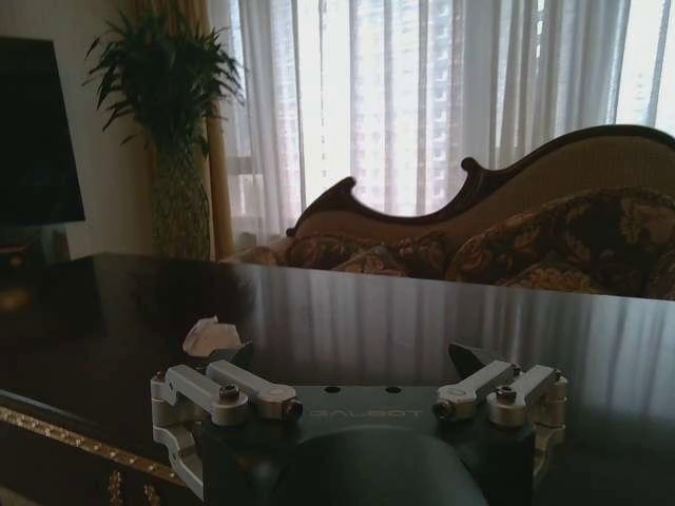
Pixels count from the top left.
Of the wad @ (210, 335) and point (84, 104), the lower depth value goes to the wad @ (210, 335).
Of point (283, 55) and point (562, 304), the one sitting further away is point (283, 55).
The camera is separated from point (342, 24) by 2.36 m.
